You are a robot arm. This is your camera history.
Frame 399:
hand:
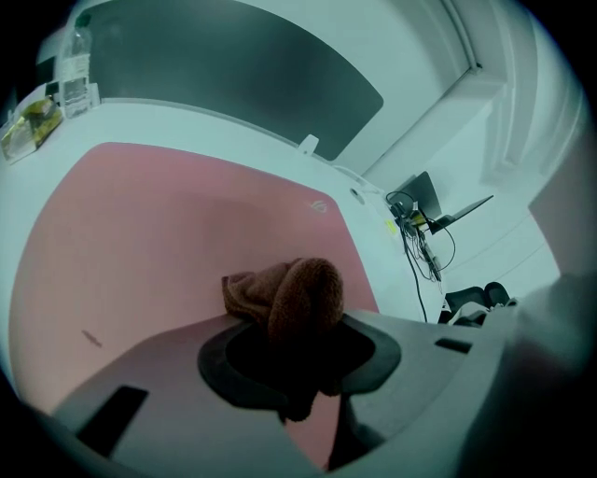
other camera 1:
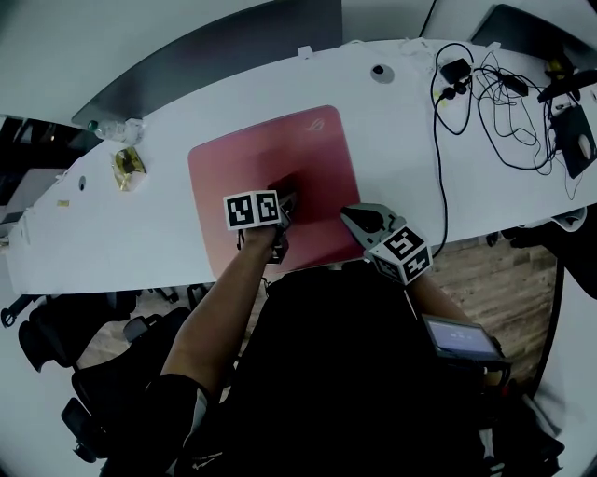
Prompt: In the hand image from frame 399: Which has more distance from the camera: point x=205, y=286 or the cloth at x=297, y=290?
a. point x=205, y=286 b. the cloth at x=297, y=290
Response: a

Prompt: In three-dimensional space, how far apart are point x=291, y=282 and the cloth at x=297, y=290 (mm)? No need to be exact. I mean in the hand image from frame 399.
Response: 5 mm

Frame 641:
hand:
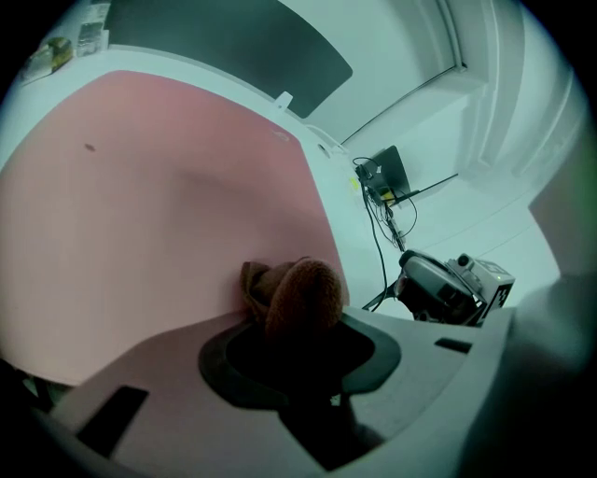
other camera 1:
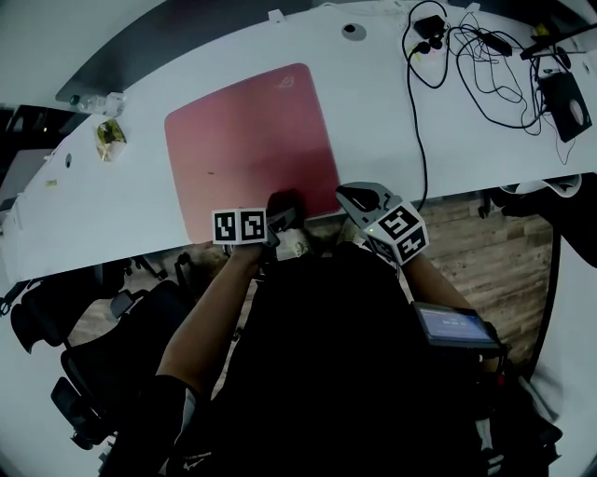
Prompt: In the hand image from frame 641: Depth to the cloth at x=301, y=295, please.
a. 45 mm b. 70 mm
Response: b

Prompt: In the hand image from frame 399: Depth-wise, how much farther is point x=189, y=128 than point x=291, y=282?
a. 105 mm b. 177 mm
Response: a

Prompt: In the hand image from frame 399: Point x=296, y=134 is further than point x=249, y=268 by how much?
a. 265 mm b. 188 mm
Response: b

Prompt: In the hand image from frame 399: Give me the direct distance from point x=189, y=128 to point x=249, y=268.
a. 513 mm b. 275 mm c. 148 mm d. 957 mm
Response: b

